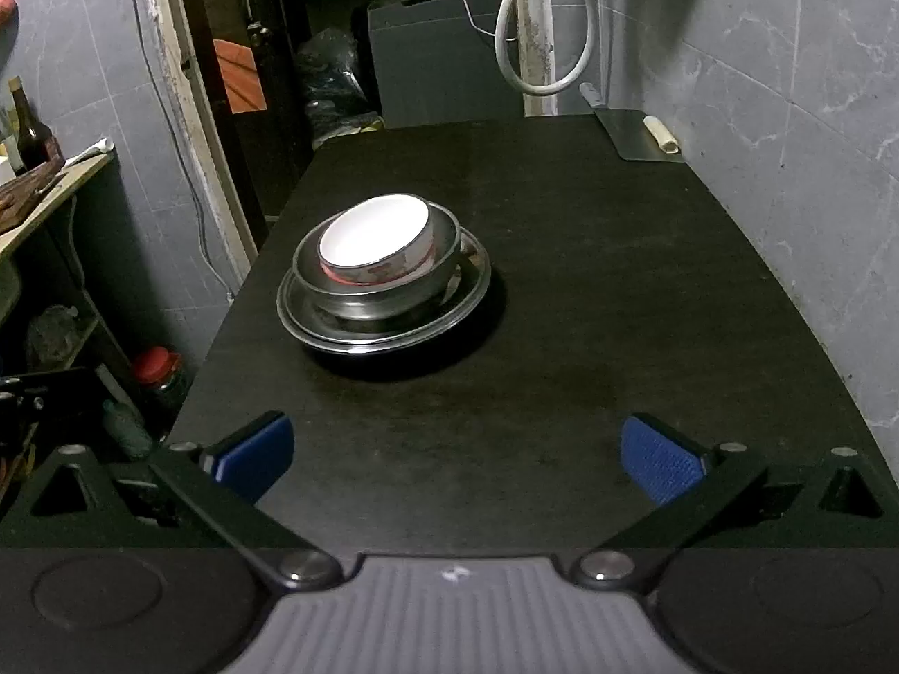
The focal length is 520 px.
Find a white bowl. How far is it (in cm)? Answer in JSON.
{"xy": [379, 241], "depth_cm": 35.6}
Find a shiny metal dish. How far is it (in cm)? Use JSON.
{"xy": [318, 329], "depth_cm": 35.4}
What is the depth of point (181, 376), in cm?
124.3
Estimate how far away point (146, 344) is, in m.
1.31
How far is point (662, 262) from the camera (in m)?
0.42
